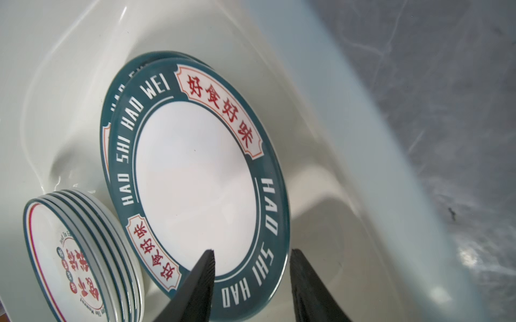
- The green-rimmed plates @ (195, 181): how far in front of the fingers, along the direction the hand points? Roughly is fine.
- Estimated 6 cm.
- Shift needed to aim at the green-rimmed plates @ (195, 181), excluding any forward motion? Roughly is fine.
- Move 4 cm left and 0 cm up to align with the green-rimmed plates @ (195, 181).
